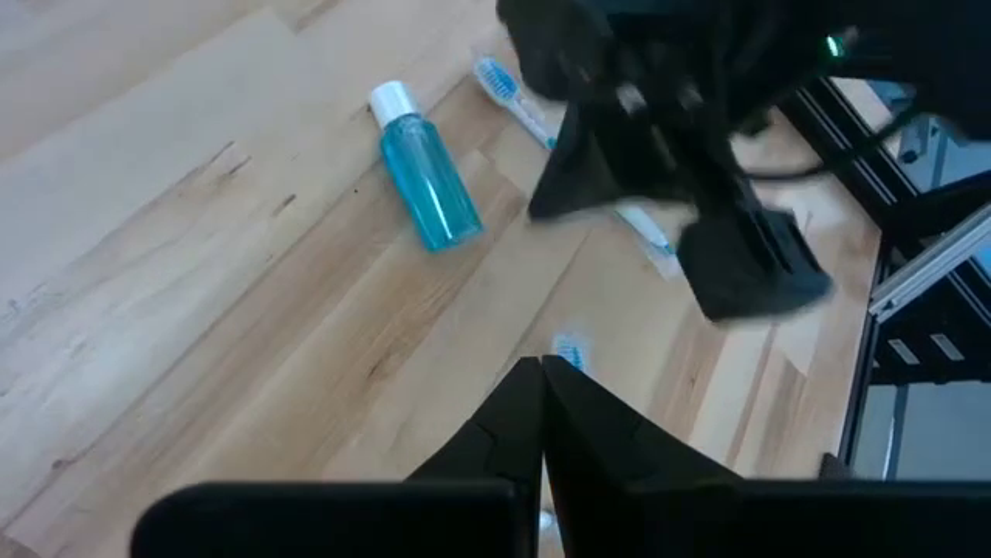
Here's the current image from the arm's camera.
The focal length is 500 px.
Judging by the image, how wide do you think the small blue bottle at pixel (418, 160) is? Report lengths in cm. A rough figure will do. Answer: It measures about 3 cm.
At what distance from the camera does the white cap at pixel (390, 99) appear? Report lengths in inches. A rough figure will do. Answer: It's roughly 10 in from the lens.
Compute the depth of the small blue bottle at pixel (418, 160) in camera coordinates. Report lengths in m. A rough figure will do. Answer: Close to 0.26 m.
